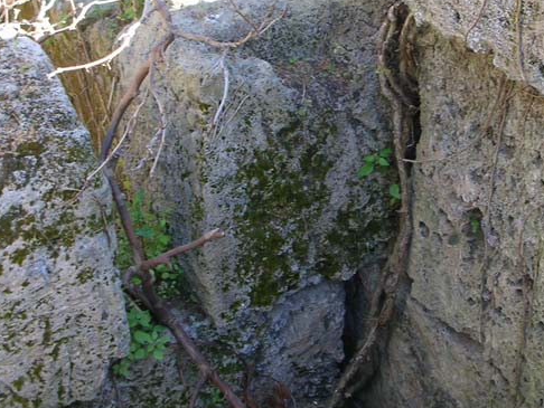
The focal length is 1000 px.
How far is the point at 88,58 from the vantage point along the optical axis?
17.9ft

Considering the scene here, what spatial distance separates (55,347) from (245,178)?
2.75ft

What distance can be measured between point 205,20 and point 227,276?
923 mm

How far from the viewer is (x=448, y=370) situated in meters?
3.66

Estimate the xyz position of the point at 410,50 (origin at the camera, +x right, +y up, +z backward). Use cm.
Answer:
(49, 55, -355)

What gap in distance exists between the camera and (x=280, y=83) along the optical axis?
349 cm

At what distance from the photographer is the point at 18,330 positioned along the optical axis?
3.14m

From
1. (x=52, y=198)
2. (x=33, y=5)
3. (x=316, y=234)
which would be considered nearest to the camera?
(x=52, y=198)

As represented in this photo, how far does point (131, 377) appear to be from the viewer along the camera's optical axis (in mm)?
3525

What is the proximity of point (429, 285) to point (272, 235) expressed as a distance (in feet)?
2.00

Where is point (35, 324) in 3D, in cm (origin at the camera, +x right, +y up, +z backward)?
(-73, -37, -316)

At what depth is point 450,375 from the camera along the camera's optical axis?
365cm

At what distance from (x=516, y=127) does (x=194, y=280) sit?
4.20 ft

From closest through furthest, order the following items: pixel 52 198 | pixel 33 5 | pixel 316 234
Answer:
1. pixel 52 198
2. pixel 316 234
3. pixel 33 5

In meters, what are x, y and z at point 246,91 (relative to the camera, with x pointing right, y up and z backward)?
(-0.08, 0.38, -3.42)

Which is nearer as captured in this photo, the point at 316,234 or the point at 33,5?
the point at 316,234

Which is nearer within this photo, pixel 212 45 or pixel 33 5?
pixel 212 45

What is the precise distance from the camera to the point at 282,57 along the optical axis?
11.8 feet

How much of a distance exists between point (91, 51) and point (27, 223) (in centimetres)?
250

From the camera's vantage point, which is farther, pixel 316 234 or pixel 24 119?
pixel 316 234

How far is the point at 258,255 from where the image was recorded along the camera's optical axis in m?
3.58

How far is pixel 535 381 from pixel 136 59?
188cm

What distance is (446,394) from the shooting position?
12.1 feet
